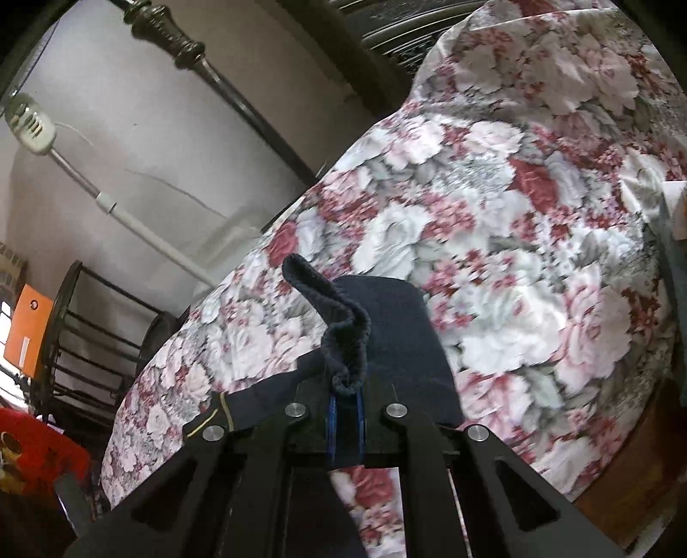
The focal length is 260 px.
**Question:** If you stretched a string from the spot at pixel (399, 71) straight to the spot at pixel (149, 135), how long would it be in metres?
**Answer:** 0.610

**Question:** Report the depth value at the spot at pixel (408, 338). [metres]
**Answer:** 0.134

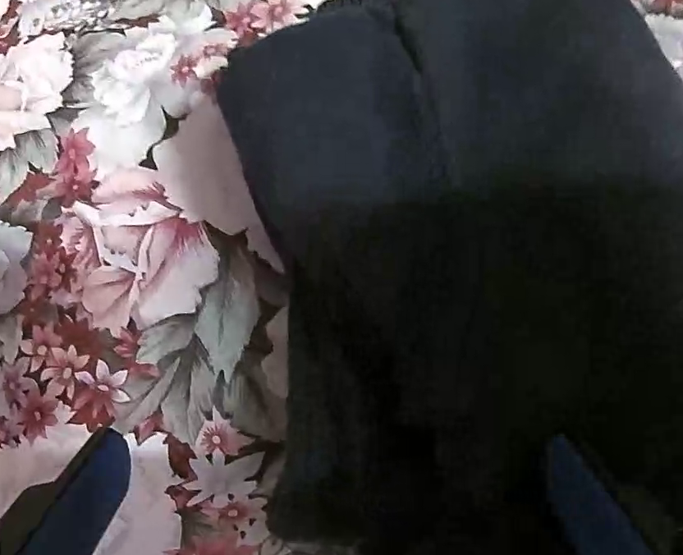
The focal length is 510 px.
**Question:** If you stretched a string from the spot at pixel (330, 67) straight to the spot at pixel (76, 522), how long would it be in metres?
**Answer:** 0.149

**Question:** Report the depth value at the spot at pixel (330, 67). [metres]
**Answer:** 0.156

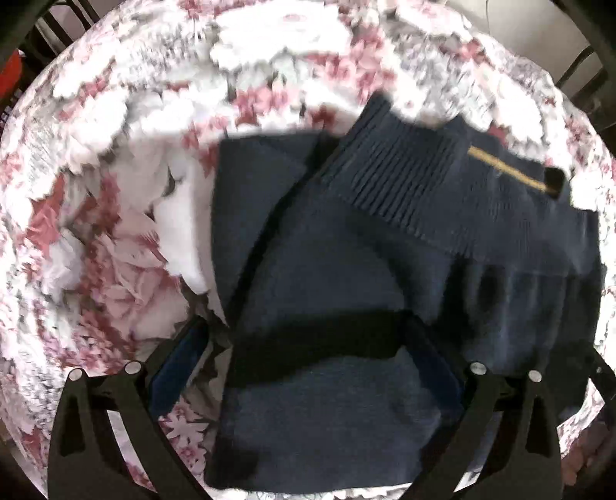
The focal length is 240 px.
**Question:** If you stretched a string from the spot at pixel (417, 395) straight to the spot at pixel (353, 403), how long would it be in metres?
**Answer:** 0.034

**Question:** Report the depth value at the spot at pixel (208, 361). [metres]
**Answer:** 0.111

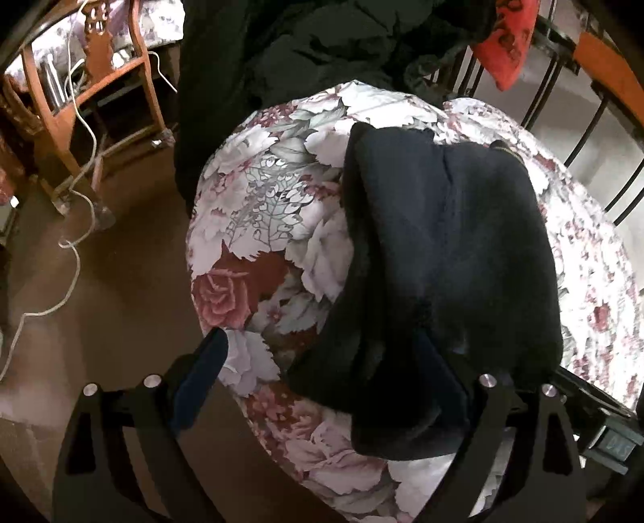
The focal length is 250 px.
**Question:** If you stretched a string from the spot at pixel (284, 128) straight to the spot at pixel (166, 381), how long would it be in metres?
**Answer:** 0.239

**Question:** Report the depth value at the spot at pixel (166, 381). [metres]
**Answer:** 0.066

